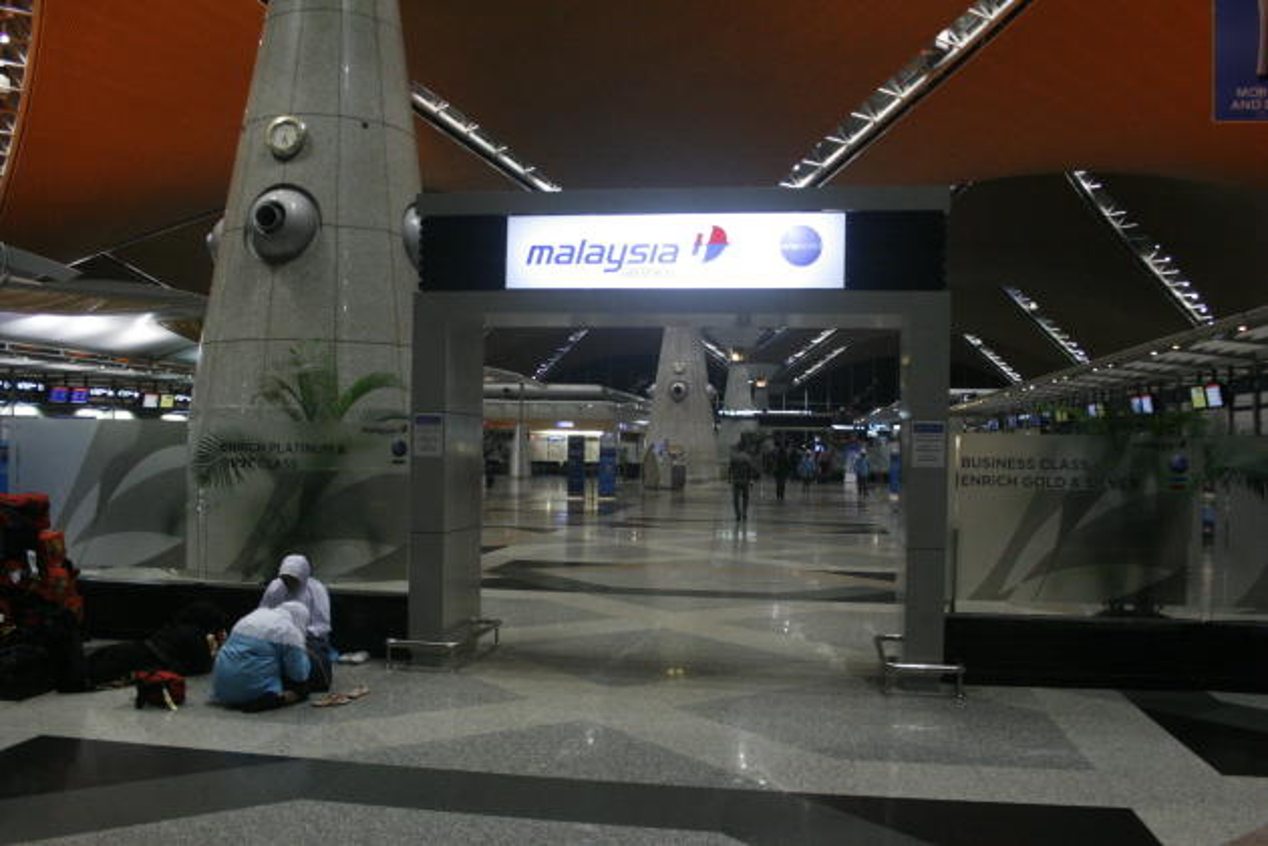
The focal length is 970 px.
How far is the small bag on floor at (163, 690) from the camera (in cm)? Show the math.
Edge pixels: (134, 689), (186, 689)
Real span ~ 33.4 cm
Span in pixels = 186 - 134 = 52 px
Distance from the camera = focal length * real span / span in pixels = 970 * 33.4 / 52 = 623.0 cm
